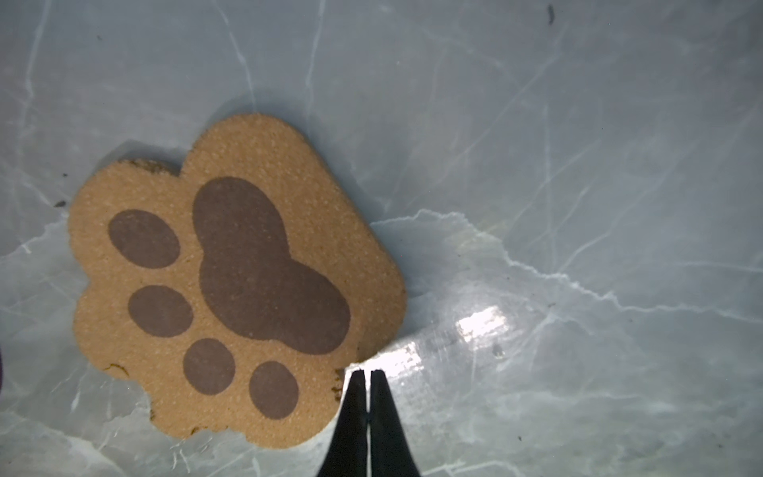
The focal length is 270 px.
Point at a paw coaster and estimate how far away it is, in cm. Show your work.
Position in the image: (244, 290)
Edges: (134, 160), (323, 427)
Size in pixels = √((323 − 134)² + (427 − 160)²) = 327 px
Actual size ≈ 11.6 cm
Distance from the camera = focal length × actual size ÷ size in pixels = 270 × 11.6 ÷ 327 = 9.6 cm
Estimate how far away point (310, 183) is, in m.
0.088
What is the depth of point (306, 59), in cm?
8.3
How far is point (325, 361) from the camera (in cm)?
10.3
